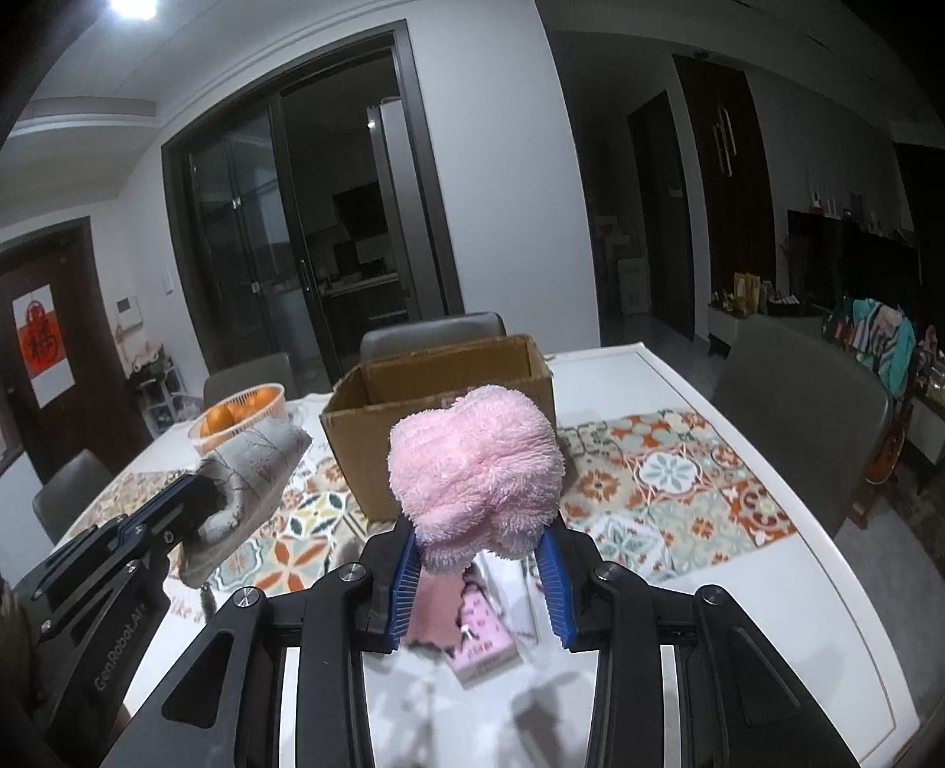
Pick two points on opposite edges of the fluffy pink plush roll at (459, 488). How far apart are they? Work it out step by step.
True size ≈ 4.9 cm
Opposite edges: (403, 511), (558, 449)
Size in the image = √((558 − 403)² + (511 − 449)²) = 167 px
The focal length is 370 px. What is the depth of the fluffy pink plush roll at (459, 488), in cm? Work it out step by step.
Depth = focal length × true size ÷ size in the image = 370 × 4.9 ÷ 167 = 10.9 cm
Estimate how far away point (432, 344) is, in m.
0.83
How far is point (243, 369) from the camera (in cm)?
88.9
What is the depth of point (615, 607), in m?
0.07
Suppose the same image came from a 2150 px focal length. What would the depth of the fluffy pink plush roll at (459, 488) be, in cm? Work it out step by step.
Depth = focal length × true size ÷ size in the image = 2150 × 4.9 ÷ 167 = 63.1 cm
